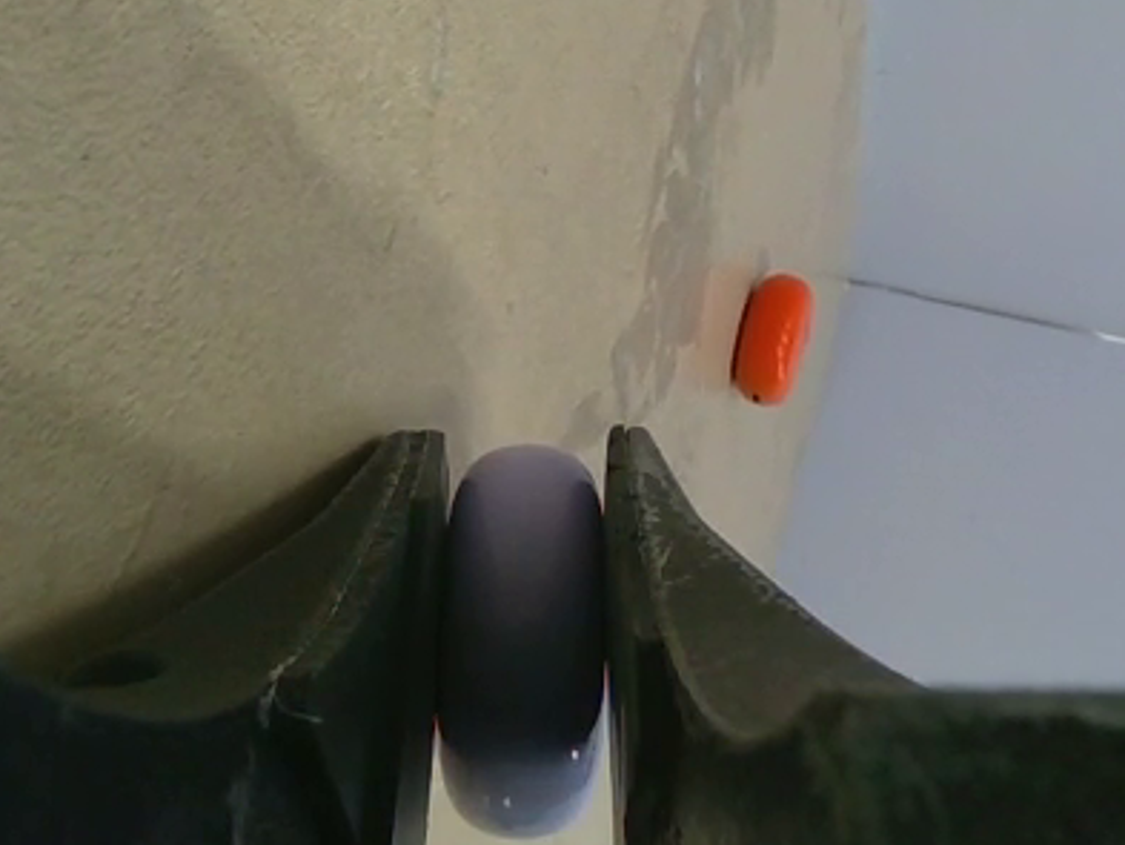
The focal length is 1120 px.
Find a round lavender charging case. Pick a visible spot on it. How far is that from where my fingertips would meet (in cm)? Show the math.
Where the fingertips would meet: pixel (522, 455), depth: about 14.8 cm
Round lavender charging case: pixel (525, 637), depth: about 11.7 cm
Forward = object depth - fingertip depth = 11.7 - 14.8 = -3.1 cm
Right of the fingertips: about 0.2 cm
Down from the fingertips: about 1.4 cm
Straight-line distance = sqrt(forward^2 + right^2 + down^2) = sqrt((-3.1)^2 + 0.2^2 + 1.4^2) = 3.4 cm
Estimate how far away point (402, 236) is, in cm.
13.9
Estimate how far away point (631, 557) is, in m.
0.10
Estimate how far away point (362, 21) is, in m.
0.12
